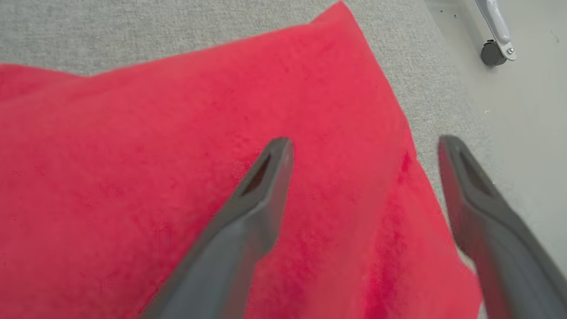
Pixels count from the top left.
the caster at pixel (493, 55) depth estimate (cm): 79.5
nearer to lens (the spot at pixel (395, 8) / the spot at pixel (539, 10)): spot at pixel (395, 8)
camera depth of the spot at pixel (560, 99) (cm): 79.4
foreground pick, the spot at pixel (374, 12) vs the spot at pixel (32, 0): spot at pixel (32, 0)
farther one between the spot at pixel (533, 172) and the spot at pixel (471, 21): spot at pixel (471, 21)
